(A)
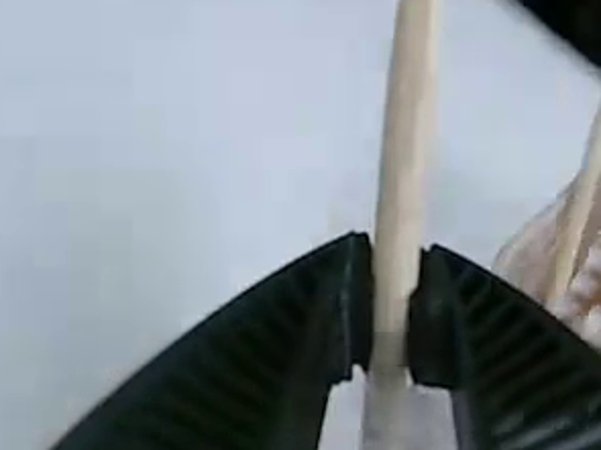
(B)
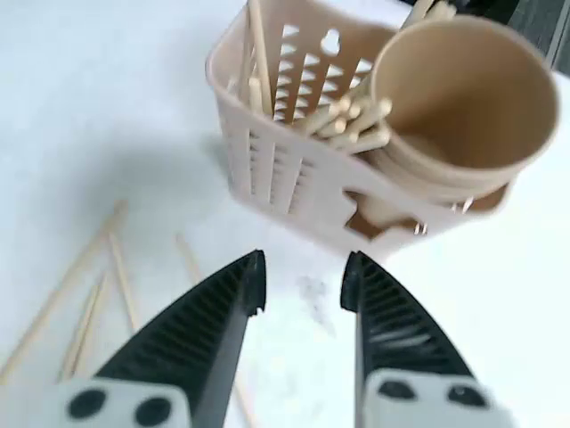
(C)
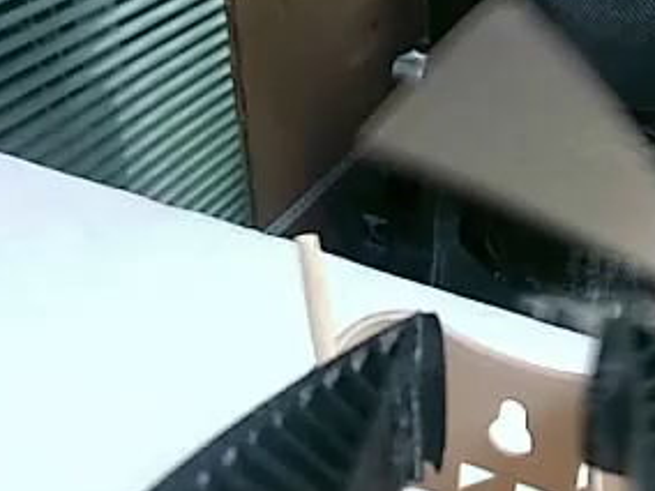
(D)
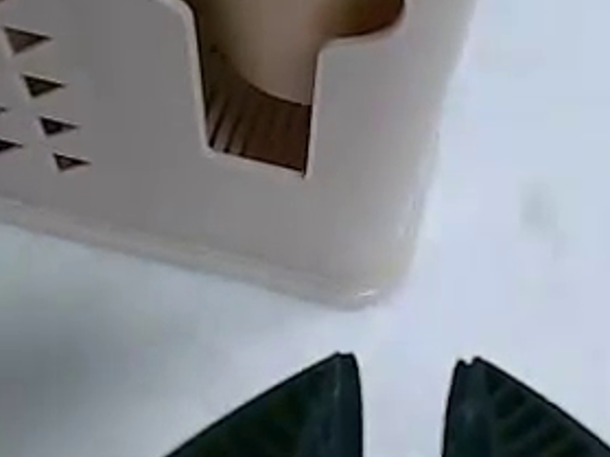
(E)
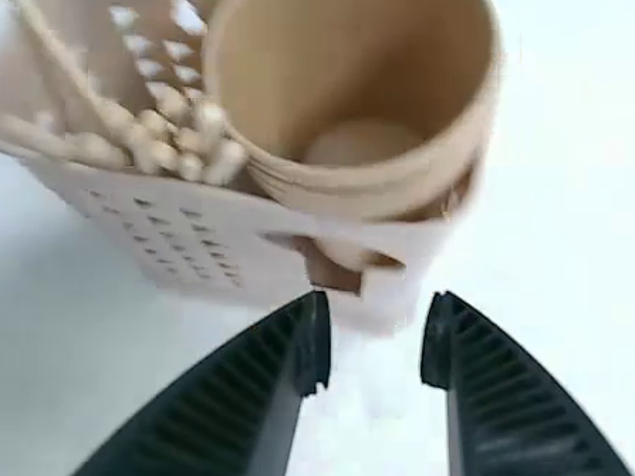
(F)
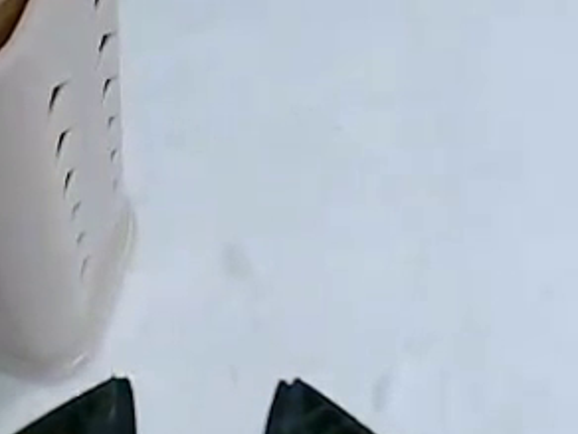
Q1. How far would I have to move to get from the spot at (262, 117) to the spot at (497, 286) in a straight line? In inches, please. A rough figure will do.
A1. Approximately 4 inches.

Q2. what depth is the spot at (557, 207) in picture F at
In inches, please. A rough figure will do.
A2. Around 13 inches.

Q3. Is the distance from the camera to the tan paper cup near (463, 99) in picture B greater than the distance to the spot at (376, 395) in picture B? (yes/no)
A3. Yes

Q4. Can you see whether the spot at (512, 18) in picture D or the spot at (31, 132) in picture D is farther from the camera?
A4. Looks like the spot at (512, 18) in picture D.

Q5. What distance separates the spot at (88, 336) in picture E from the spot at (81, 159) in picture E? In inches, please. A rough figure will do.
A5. I'd say 6 inches.

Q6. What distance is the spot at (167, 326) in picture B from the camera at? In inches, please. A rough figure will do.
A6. 4 inches or so.

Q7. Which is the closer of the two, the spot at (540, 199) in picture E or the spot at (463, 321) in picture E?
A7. the spot at (463, 321) in picture E

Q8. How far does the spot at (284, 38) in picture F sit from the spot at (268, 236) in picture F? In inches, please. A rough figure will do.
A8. 3 inches

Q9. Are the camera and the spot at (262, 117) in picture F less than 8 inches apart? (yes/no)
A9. No

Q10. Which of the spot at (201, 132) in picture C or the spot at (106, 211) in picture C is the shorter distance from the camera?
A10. The spot at (106, 211) in picture C is the nearer one.

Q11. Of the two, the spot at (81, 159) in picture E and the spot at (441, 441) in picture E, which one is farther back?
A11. It's the spot at (441, 441) in picture E.

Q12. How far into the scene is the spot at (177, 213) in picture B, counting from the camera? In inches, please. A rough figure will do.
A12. Estimated at 13 inches.

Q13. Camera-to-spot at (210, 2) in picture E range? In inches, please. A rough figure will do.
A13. About 9 inches.

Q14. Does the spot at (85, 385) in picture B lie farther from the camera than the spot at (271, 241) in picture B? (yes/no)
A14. No

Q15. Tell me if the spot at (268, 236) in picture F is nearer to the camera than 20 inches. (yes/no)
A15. Yes

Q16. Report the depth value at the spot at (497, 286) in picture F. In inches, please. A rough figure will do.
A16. It's 12 inches away.

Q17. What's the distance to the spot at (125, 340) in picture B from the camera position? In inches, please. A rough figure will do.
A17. That's 11 inches.

